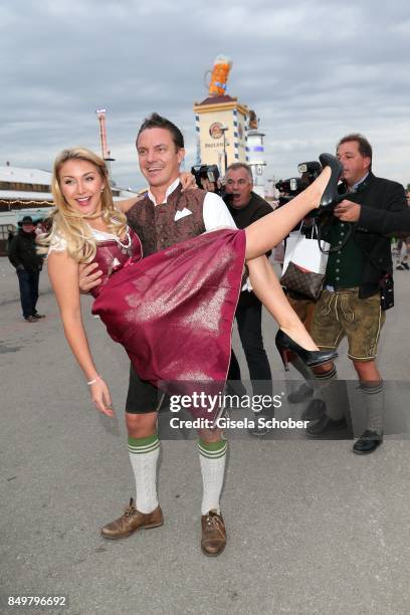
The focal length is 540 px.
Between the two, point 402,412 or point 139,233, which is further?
point 402,412

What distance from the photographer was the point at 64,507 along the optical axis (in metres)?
3.06

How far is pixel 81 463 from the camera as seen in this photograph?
3621 mm

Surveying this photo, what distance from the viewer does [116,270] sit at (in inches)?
96.0

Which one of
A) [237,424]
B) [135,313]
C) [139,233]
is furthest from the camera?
[237,424]

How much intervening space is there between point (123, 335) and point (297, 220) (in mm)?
924

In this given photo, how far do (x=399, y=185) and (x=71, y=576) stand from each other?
2885 millimetres

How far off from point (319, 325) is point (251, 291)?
0.57 metres

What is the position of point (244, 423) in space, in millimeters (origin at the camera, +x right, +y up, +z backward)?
(309, -903, -4199)

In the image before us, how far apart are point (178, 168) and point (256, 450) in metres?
2.08

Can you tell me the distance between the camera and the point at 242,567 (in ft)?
8.07

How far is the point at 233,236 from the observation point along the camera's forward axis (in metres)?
2.31

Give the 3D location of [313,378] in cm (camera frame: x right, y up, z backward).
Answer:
(63, -42, -317)

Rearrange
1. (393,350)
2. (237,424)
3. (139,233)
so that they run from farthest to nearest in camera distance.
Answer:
(393,350) > (237,424) > (139,233)

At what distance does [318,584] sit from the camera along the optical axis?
2.30m

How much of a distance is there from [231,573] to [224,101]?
8062 centimetres

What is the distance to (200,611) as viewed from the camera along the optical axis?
7.16 feet

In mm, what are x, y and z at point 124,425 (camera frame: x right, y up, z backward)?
(-639, -933, -4266)

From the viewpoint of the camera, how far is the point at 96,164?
2.51 meters

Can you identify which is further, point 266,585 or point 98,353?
point 98,353

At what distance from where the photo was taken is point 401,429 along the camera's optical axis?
390 centimetres

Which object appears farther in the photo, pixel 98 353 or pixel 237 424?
pixel 98 353

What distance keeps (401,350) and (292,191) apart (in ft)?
10.7
